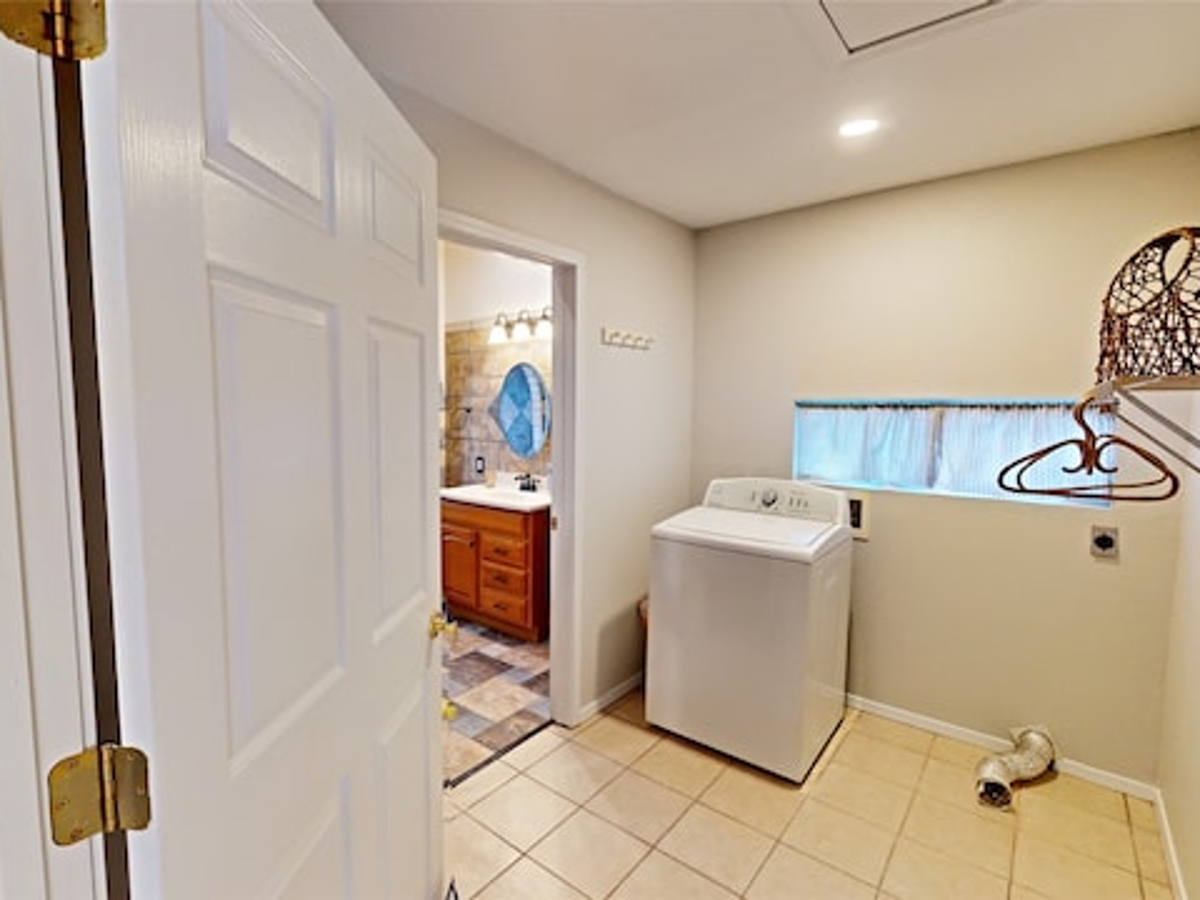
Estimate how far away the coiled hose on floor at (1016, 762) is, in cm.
221.0
